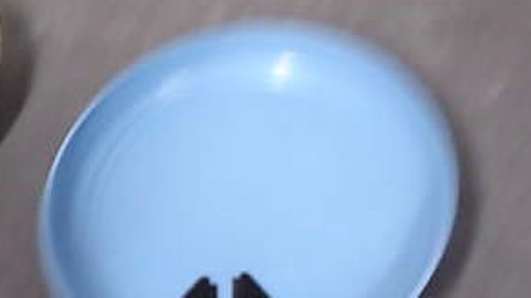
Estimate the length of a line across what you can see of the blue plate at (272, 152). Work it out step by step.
Physical span ≈ 20.1 cm
Opposite edges: (40, 242), (456, 161)
Span in the image = sqrt((456 - 40)^2 + (242 - 161)^2) = 424 px
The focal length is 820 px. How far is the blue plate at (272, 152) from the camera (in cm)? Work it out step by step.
Depth = focal length * physical span / span in the image = 820 * 20.1 / 424 = 38.9 cm
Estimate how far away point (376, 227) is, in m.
0.389
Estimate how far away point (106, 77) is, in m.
0.485
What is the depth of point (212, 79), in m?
0.456
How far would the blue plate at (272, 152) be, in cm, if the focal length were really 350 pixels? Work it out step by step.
Depth = focal length * physical span / span in the image = 350 * 20.1 / 424 = 16.6 cm
